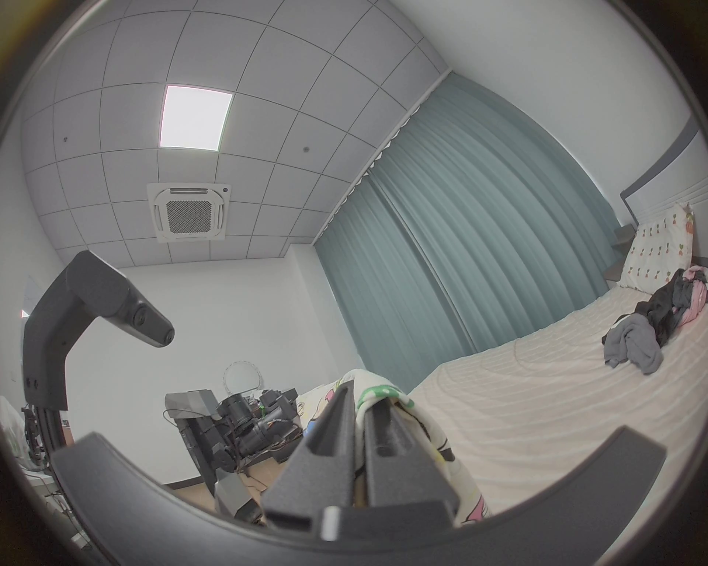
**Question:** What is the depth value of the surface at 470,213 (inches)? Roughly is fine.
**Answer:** Somewhere near 61in.

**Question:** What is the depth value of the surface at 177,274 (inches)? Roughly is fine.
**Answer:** Maybe 88in.

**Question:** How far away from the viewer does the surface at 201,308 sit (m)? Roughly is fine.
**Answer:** Estimated at 2.24m.

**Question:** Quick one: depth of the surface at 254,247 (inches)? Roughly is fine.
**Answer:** 115in from the camera.

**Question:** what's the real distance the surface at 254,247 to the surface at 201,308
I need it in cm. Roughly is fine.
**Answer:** I'd say 127cm.

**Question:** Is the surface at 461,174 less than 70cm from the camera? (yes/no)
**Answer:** no

